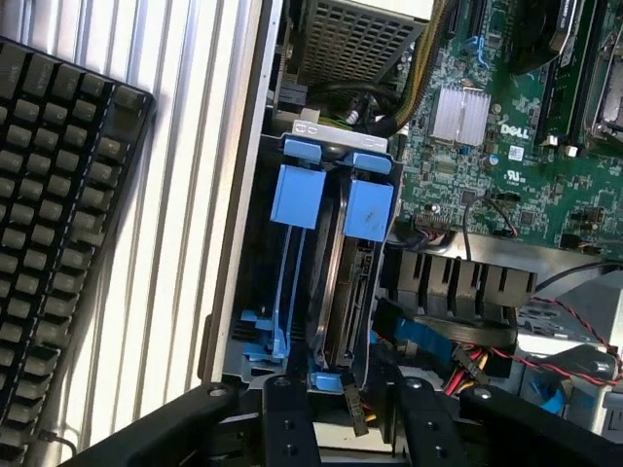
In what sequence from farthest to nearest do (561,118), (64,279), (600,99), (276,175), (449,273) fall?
(600,99) → (561,118) → (64,279) → (449,273) → (276,175)

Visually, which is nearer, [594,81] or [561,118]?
[561,118]

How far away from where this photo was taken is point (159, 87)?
31.6cm

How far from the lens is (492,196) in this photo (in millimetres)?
331

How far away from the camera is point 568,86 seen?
0.307 meters

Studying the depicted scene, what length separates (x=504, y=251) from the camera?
0.349 meters

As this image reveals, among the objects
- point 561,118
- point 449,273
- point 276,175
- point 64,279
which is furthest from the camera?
point 561,118

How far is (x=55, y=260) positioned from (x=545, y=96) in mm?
422

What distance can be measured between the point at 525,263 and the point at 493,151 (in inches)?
4.35

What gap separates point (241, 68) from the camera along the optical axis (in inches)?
12.79

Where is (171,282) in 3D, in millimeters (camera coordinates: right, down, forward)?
(-120, 39, 330)

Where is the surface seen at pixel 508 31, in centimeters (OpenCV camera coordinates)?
(16.7, -17.5, 32.1)

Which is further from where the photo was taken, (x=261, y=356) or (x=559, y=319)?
(x=559, y=319)

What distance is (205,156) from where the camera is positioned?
32.4cm

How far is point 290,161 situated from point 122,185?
0.601ft

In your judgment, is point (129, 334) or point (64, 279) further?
point (129, 334)

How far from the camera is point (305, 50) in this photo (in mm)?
201

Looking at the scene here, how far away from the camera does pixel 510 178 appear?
0.332m

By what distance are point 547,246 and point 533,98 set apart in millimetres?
131

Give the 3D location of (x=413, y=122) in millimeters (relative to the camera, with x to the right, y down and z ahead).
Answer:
(85, -96, 317)

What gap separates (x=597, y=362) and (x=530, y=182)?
18.1 cm

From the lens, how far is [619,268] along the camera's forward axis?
35.9 cm

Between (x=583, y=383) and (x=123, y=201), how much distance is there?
0.339 m
